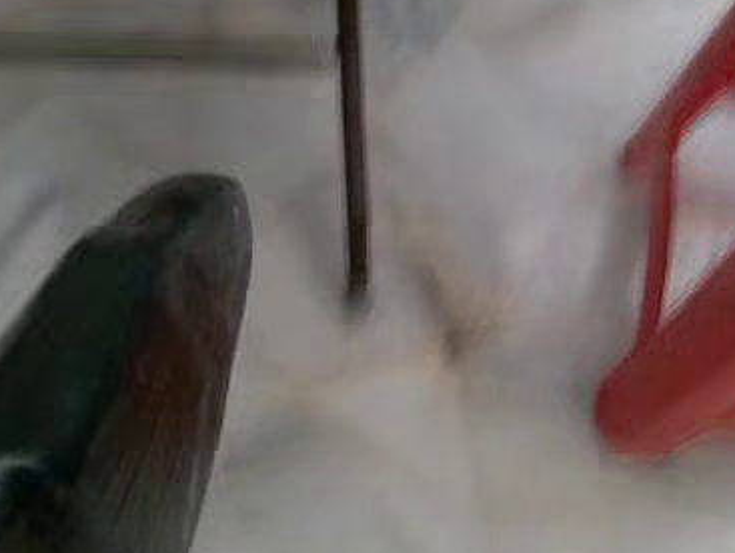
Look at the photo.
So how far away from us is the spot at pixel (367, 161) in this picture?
85.5 cm

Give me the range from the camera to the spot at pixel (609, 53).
89.4 cm

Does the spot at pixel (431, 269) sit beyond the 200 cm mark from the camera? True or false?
False

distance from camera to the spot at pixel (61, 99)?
87.5 cm

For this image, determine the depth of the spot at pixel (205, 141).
85.8 cm

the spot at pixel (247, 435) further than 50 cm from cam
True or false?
True

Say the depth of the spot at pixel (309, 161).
85.0 cm

